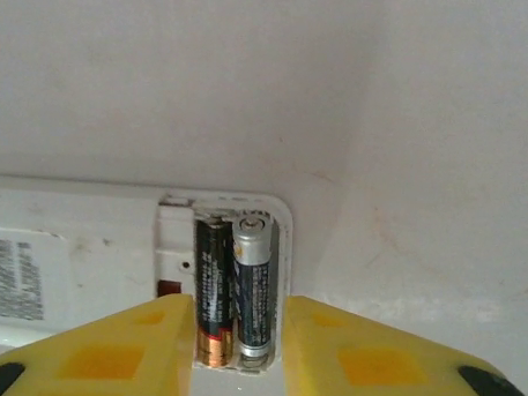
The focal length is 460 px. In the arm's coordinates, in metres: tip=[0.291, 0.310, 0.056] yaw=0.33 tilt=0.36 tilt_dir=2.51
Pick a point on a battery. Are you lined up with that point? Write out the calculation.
Battery: at (215, 311)
Spot straight below the gripper: (257, 271)
Offset right in the picture ≈ -0.011 m
Offset up in the picture ≈ -0.014 m
Picture right, in the arm's axes = (cos(yaw), sin(yaw)) = (cos(0.33), sin(0.33)) = (0.946, 0.324)
Picture up, in the arm's axes = (-sin(yaw), cos(yaw)) = (-0.324, 0.946)
Move = offset right * picture right + offset up * picture up = -0.011 * (0.946, 0.324) + (-0.014) * (-0.324, 0.946) = (-0.006, -0.017) m
Goal = tip + move = (0.291, 0.310) + (-0.006, -0.017) = (0.285, 0.293) m
Length of the move = sqrt((-0.006)^2 + (-0.017)^2) = 0.018 m
Lined up (within 0.02 m)? 0.018 < 0.02, so yes
